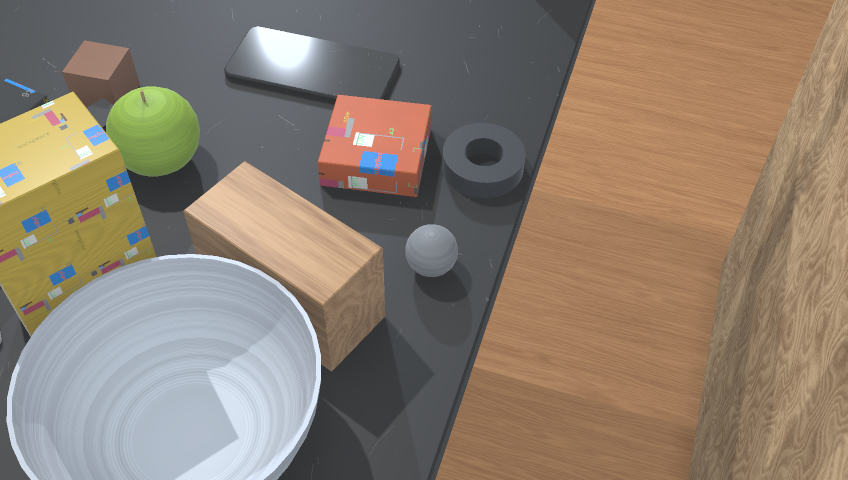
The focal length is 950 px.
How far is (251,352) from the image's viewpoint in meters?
0.66

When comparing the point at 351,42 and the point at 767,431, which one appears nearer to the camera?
the point at 351,42

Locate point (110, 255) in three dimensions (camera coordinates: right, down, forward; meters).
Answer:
(-0.205, 0.010, 0.619)

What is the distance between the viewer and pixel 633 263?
1.73m

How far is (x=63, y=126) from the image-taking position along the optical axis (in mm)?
576

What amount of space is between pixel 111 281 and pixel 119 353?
54mm

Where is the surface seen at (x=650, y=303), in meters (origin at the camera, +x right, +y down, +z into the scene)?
(0.400, 0.112, 1.670)

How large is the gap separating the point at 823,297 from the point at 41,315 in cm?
70.0

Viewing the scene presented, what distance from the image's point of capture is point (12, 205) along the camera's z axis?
0.54 metres

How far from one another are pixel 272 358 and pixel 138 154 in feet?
0.69

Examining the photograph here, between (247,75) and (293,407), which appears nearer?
(293,407)

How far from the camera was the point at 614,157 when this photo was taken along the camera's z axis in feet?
6.20

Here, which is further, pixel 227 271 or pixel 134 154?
pixel 134 154

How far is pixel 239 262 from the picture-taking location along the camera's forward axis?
24.84 inches

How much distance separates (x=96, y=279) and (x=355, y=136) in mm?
247

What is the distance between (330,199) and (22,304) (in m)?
0.26

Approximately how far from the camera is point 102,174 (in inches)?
22.43

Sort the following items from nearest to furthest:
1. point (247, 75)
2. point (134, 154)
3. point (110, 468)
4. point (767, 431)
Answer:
1. point (110, 468)
2. point (134, 154)
3. point (247, 75)
4. point (767, 431)

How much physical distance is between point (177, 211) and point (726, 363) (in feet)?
3.02

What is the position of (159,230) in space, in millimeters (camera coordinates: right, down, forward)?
(-209, -8, 749)

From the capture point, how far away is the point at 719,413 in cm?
133.5

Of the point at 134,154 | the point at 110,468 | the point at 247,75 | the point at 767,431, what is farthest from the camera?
the point at 767,431

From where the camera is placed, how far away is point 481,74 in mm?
867
